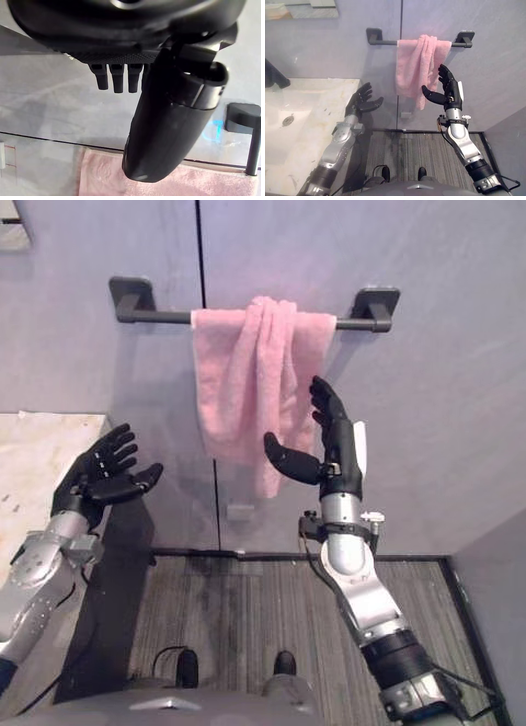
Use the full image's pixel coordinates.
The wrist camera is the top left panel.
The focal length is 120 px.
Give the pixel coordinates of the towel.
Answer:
(101, 180)

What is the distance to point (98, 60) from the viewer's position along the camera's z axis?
8.4 centimetres

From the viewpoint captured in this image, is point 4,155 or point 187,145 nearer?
point 187,145

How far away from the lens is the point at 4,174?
403 millimetres

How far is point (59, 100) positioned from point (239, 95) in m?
0.45

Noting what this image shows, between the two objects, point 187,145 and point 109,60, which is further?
point 109,60

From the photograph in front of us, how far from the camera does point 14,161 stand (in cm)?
39.1

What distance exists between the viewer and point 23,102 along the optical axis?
37.3 centimetres

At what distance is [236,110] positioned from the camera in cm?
26.5

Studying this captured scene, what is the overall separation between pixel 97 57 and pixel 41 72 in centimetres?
37.8

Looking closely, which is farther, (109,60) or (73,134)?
(73,134)

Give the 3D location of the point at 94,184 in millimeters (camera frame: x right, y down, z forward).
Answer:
(-93, 179, 272)

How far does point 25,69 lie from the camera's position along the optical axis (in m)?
0.36

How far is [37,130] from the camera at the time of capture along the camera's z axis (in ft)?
1.21

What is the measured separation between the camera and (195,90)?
4.4 cm

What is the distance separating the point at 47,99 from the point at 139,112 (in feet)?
1.29

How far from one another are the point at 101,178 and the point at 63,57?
1.055 feet

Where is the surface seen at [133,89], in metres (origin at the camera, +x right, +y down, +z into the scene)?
(-0.005, -0.021, 0.204)
